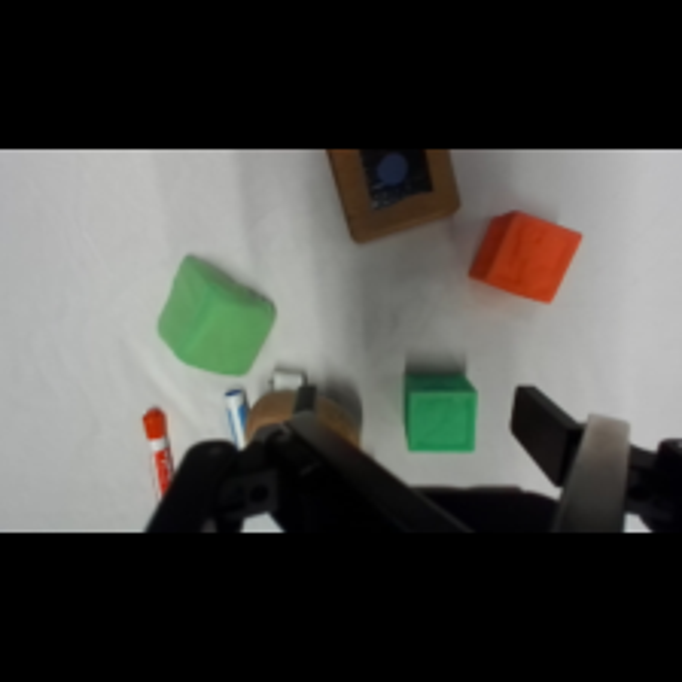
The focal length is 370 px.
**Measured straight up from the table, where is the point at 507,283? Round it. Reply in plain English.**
It's 5 centimeters up.

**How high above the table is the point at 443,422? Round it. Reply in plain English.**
Its height is 5 centimeters.

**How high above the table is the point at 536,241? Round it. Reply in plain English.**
It's 5 centimeters up.

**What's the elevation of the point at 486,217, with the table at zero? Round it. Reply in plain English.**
Its height is 0 centimeters.

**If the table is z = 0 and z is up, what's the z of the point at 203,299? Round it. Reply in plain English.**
Its height is 4 centimeters.

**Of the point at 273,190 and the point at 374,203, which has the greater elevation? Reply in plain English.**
The point at 374,203 is higher.

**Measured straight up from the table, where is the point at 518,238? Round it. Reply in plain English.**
It's 5 centimeters up.

